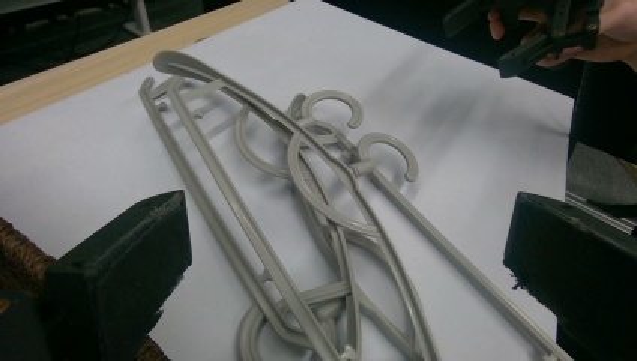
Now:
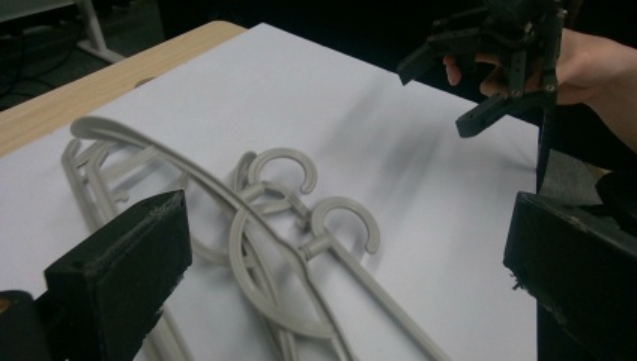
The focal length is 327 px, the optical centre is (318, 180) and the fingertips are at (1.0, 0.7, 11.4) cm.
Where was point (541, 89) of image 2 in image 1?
[583, 29]
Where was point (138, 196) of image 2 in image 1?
[205, 124]
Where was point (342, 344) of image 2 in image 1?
[386, 245]
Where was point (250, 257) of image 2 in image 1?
[306, 172]
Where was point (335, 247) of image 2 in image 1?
[377, 175]
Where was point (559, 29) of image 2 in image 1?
out of view
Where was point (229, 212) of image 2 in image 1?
[285, 138]
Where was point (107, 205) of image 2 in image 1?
[187, 120]
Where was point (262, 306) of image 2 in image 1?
[320, 204]
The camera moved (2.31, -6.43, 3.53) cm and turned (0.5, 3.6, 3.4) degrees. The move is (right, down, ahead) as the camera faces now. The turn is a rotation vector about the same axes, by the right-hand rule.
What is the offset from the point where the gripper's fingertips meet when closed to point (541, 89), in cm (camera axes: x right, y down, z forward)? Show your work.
In image 1: (583, 29)
Lens distortion: small
With the camera's turn undone = (583, 29) rotated by (-0.5, -3.6, -3.4) degrees = (541, 25)
Shift in y = 25 - 89 = -64 px
Pixels from centre = 25 - 180 = -155 px
Depth = (focal length * move down - pixels from centre * move ahead) / shift = (327 * (-6.43) - (-155) * 3.53) / (-64) = (-2102.61 - (-547.15)) / (-64) = -1555.46 / (-64) = 24.3 cm
Right of the camera ~ 16.8 cm
Down from the camera ~ -6.8 cm
Offset = (right, down, depth) - fingertips = (16.8, -6.8, 24.3) - (1.0, 0.7, 11.4) = (15.8, -7.5, 12.9) cm
Would closing now pinch that exact spot? no
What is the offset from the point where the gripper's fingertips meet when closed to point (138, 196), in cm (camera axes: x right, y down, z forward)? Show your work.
In image 1: (205, 124)
Lens distortion: small
With the camera's turn undone = (205, 124) rotated by (-0.5, -3.6, -3.4) degrees = (178, 133)
Shift in y = 133 - 196 = -63 px
Pixels from centre = 133 - 180 = -47 px
Depth = (focal length * move down - pixels from centre * move ahead) / shift = (327 * (-6.43) - (-47) * 3.53) / (-63) = (-2102.61 - (-165.91)) / (-63) = -1936.7 / (-63) = 30.7 cm
Right of the camera = (x - centre x) * depth / focal length = (138 - 318) * 30.7 / 327 = -16.9 cm
Down from the camera = (y - centre y) * depth / focal length = (196 - 180) * 30.7 / 327 = 1.5 cm
Offset = (right, down, depth) - fingertips = (-16.9, 1.5, 30.7) - (1.0, 0.7, 11.4) = (-17.9, 0.8, 19.3) cm
Would closing now pinch that exact spot? no
